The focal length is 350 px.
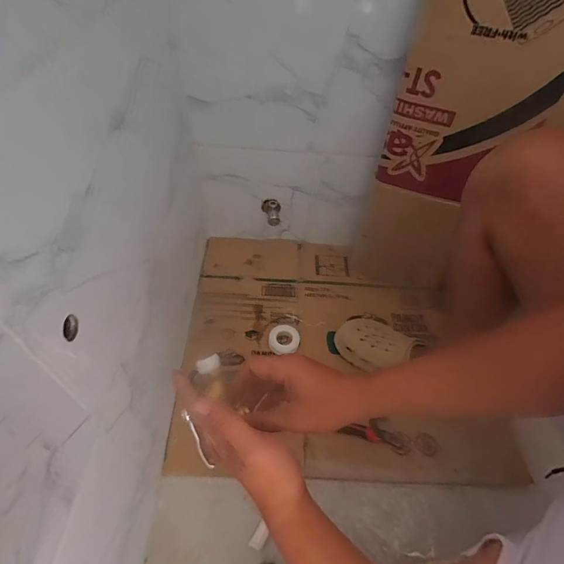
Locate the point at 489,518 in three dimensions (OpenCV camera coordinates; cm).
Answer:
(34.8, 39.6, 58.4)

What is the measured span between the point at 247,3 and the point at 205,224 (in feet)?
1.591

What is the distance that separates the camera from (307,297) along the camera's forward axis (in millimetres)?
879

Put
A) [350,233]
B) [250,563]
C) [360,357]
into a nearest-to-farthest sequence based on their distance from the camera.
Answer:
[250,563] < [360,357] < [350,233]

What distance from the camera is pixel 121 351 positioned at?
44.1 cm

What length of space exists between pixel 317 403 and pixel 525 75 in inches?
24.96

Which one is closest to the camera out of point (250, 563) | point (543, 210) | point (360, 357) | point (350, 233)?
point (543, 210)

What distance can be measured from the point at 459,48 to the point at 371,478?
28.63 inches

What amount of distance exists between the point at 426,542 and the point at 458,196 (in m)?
0.606

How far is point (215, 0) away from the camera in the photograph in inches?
22.46

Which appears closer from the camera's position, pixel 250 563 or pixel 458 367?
pixel 458 367

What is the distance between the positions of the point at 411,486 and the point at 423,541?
84mm

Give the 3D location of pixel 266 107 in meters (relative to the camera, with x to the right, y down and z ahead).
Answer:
(-0.031, -0.351, 0.705)

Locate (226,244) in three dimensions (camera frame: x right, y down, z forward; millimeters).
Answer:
(-151, -100, 942)

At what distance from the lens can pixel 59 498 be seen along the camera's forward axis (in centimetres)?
31.6

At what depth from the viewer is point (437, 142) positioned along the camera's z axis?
0.641 meters

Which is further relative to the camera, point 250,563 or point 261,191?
point 261,191

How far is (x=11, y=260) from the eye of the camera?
0.244 metres

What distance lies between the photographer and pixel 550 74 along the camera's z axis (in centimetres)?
57.6

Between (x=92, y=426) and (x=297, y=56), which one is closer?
(x=92, y=426)

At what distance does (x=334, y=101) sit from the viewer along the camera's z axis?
708 millimetres

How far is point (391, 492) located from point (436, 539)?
8.8 cm

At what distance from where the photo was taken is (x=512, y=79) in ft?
1.936
